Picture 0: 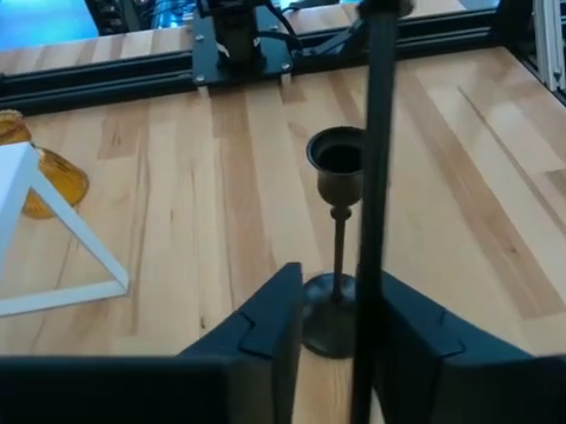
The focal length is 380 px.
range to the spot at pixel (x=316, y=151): 7.1 inches
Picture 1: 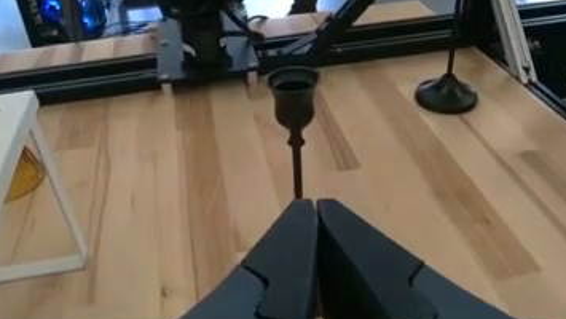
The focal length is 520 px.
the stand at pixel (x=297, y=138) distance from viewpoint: 12.7 inches
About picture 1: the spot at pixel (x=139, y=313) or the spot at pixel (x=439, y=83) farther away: The spot at pixel (x=439, y=83)
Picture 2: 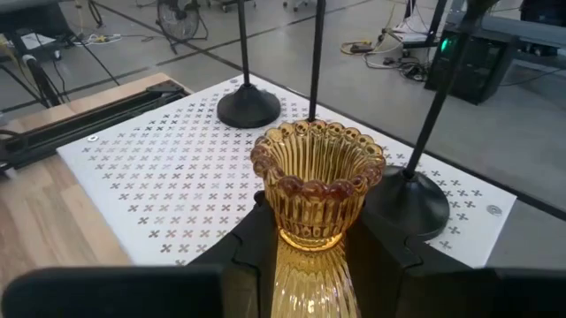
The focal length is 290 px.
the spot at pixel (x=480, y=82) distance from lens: 79.7 inches
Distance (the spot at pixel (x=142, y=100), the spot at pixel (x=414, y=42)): 102.0 inches
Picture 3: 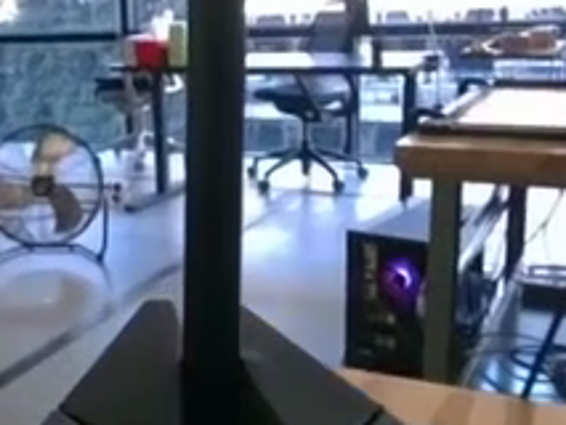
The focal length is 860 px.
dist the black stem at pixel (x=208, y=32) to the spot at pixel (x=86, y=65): 218.7 inches
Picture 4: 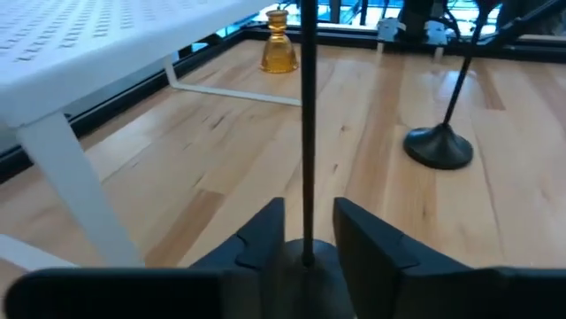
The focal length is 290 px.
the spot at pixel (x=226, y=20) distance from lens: 7.3 inches
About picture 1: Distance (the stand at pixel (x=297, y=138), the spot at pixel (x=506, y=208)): 9.6 inches
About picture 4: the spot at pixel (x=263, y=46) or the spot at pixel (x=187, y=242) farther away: The spot at pixel (x=263, y=46)
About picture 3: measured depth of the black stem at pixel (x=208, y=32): 3.4 inches
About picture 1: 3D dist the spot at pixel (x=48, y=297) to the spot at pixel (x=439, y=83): 18.6 inches
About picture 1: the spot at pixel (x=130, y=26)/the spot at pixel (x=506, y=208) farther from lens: The spot at pixel (x=130, y=26)
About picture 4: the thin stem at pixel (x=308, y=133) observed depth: 4.8 inches
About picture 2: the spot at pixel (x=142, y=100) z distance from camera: 23.6 inches
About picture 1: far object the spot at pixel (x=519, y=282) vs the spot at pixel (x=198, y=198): The spot at pixel (x=198, y=198)
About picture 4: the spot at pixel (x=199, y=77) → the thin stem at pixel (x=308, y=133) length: 18.1 inches
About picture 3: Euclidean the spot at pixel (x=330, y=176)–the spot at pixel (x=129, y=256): 59.1 inches
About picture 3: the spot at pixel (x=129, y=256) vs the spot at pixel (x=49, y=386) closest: The spot at pixel (x=49, y=386)
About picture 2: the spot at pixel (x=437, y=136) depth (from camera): 71.2 inches
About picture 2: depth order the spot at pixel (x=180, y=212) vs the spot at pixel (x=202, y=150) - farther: The spot at pixel (x=202, y=150)
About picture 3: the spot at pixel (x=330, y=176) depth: 203.6 inches
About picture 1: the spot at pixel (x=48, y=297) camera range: 16.1 inches
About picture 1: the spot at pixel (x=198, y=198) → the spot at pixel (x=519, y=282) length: 11.2 inches
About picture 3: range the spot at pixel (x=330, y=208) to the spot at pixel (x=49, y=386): 98.2 inches
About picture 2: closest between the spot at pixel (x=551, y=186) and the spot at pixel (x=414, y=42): The spot at pixel (x=551, y=186)
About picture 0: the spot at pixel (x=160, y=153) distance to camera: 17.9 inches
